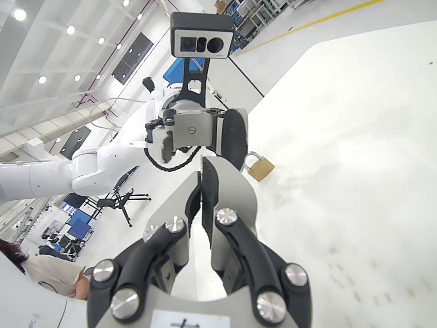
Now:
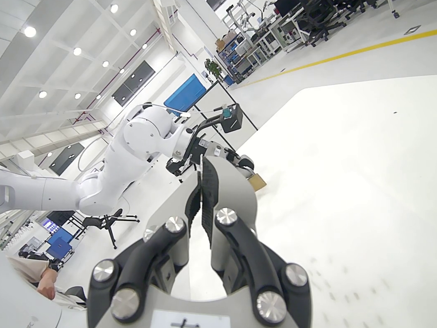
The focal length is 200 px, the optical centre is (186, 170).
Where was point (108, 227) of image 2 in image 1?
[122, 207]
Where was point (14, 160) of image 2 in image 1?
[24, 149]
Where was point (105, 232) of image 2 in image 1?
[119, 212]
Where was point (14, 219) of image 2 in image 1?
[34, 205]
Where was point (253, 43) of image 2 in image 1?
[256, 1]
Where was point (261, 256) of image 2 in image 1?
on the gripper
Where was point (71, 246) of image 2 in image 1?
[90, 226]
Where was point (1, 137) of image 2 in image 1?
[8, 127]
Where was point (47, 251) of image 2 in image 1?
[68, 232]
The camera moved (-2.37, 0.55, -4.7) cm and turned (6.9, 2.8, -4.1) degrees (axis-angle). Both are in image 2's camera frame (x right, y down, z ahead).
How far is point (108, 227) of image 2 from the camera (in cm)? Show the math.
In image 1: (122, 207)
Lens distortion: small
With the camera's turn undone = (122, 207) rotated by (-6.9, -2.8, 4.1) degrees = (105, 228)
Parallax in x = 105 − 108 = -3 px, too small to triangulate
Depth ≈ 366.6 cm
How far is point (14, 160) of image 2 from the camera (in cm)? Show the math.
In image 1: (24, 149)
Lens distortion: too large to triangulate
Depth ≈ 490.7 cm
